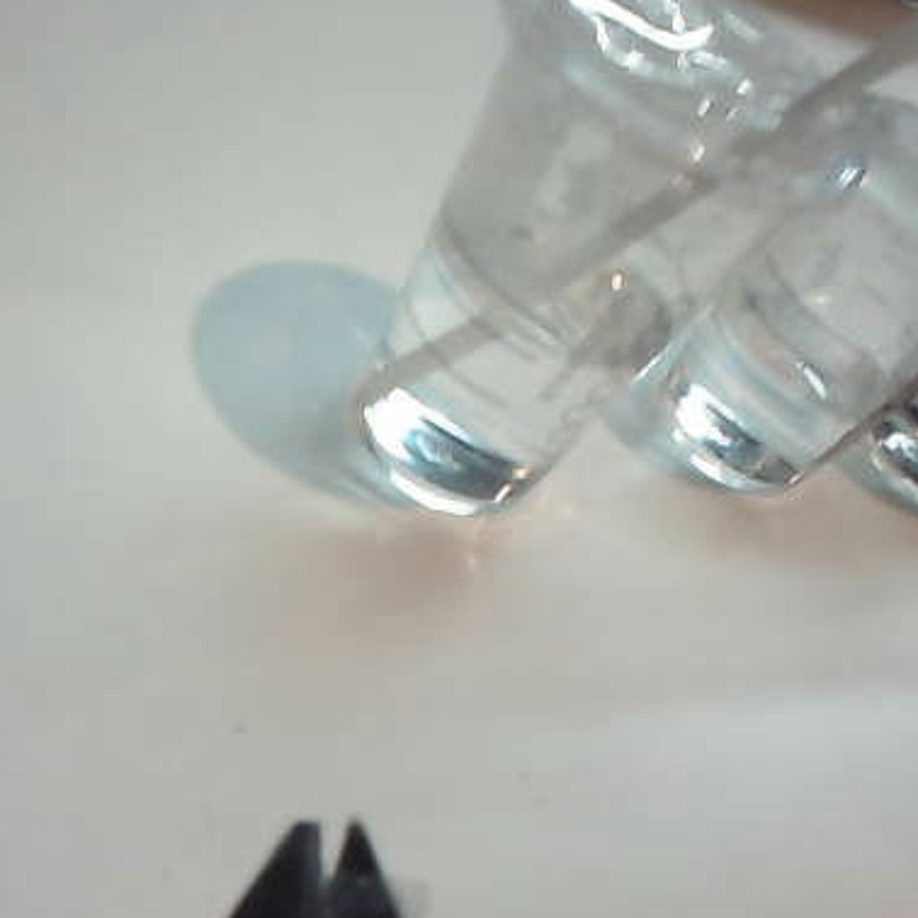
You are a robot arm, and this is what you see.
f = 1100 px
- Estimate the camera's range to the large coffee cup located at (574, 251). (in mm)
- 263 mm
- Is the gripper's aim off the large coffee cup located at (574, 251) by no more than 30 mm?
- No
